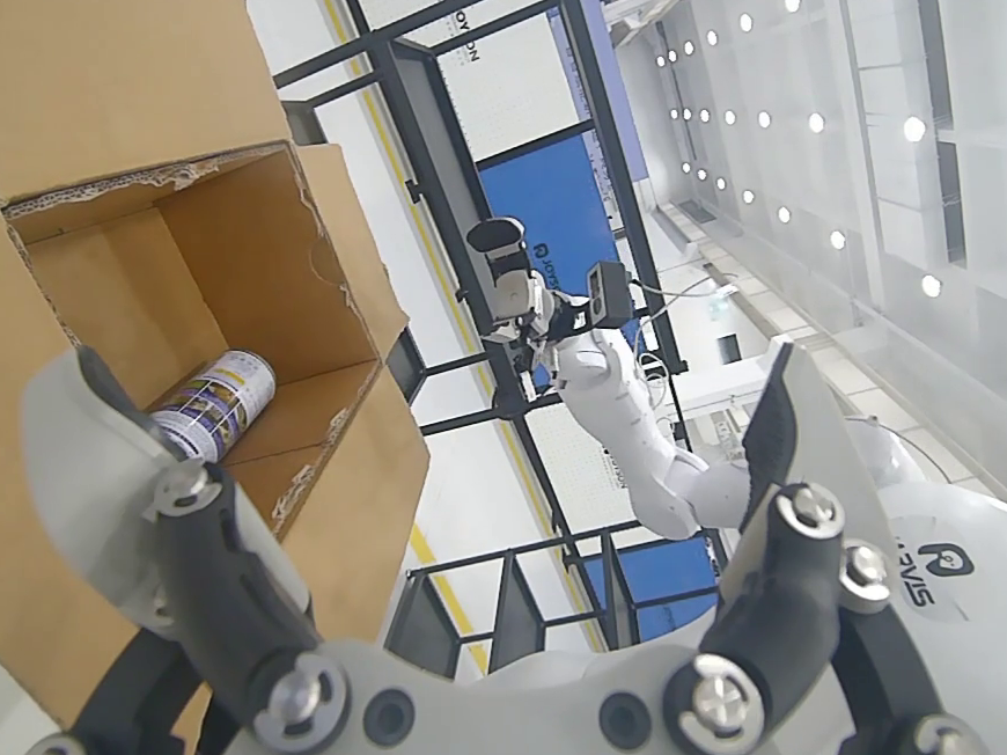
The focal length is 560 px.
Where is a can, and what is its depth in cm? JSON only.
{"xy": [221, 400], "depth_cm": 46.0}
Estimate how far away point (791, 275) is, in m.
6.156
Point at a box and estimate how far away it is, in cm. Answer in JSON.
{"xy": [159, 226], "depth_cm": 52.0}
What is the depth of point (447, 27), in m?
2.922
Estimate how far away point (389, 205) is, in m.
3.123
